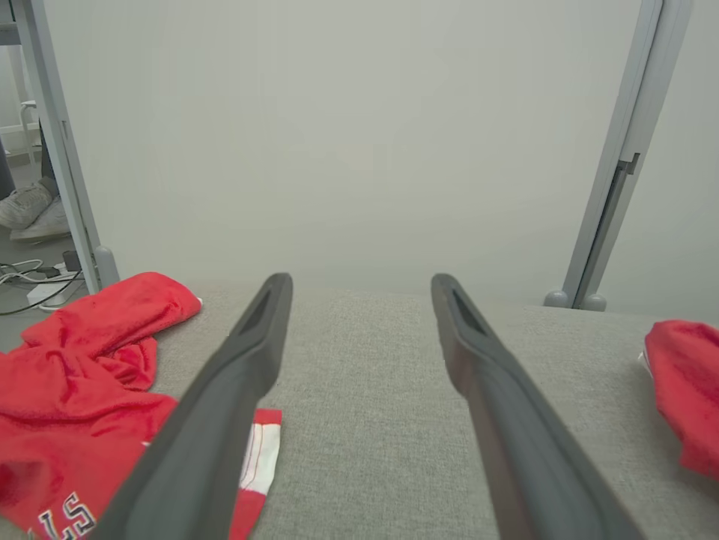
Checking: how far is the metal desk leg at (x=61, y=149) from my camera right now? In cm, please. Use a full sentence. Measured from the camera, the metal desk leg at (x=61, y=149) is 76.7 cm away.
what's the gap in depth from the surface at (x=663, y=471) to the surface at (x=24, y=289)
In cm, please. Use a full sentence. The additional distance from the camera to the surface at (x=24, y=289), beyond the surface at (x=663, y=471), is 91.8 cm.
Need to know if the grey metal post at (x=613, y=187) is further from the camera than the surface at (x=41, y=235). no
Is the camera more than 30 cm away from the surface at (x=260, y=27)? yes
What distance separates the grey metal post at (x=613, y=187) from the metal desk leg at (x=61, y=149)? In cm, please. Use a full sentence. A string stretched from the grey metal post at (x=613, y=187) to the metal desk leg at (x=61, y=149) would measure 108.0 cm.
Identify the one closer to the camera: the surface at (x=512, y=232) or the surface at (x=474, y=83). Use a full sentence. Depth-wise, of the surface at (x=512, y=232) and the surface at (x=474, y=83), the nearer is the surface at (x=474, y=83).
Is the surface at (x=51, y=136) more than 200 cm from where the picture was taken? no
